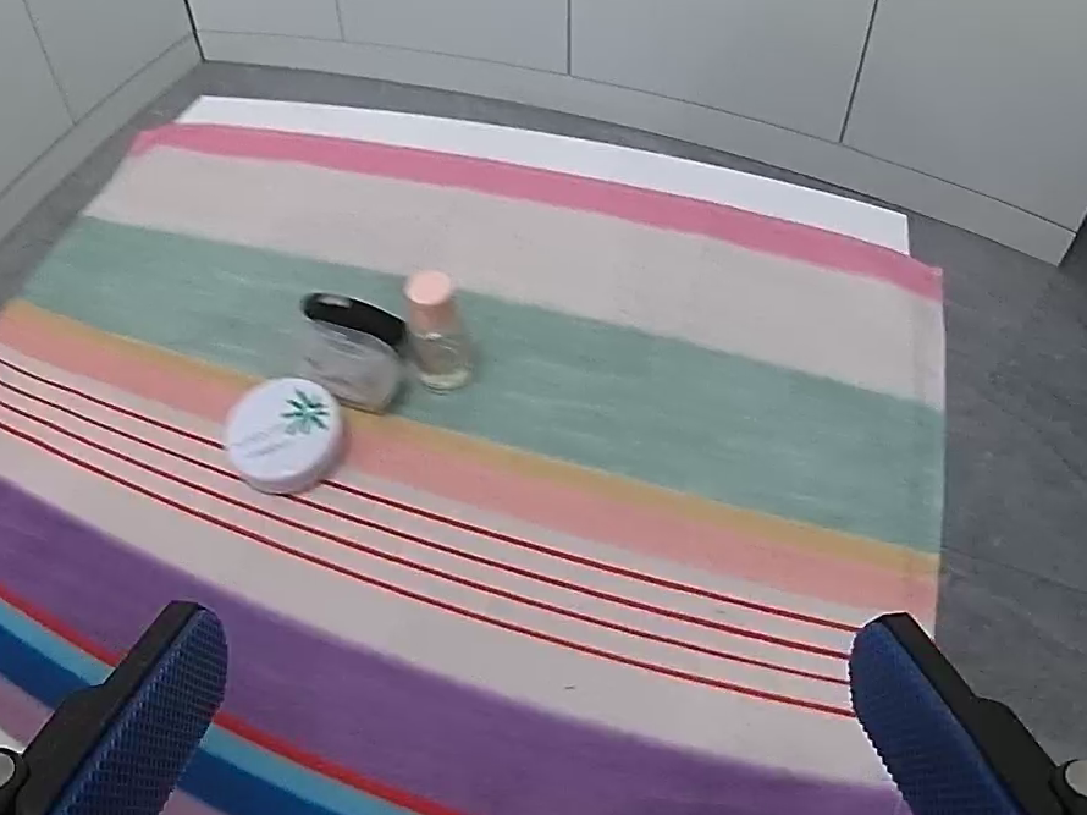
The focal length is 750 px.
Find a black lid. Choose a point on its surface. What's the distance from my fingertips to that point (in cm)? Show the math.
Where the fingertips would meet: at (539, 603), depth: about 12.9 cm
Black lid: at (356, 318), depth: about 33.8 cm
Ahead = object depth - fingertip depth = 33.8 - 12.9 = 20.9 cm
Right of the fingertips: about -8.2 cm
Down from the fingertips: about -7.2 cm
Total distance = sqrt(ahead^2 + right^2 + down^2) = sqrt(20.9^2 + (-8.2)^2 + (-7.2)^2) = 23.6 cm
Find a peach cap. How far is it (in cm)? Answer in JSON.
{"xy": [440, 334], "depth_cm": 32.9}
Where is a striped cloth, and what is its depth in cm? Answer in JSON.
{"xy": [592, 606], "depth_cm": 29.6}
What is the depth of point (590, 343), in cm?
37.6
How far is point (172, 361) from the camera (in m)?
0.376
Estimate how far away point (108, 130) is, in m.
1.320
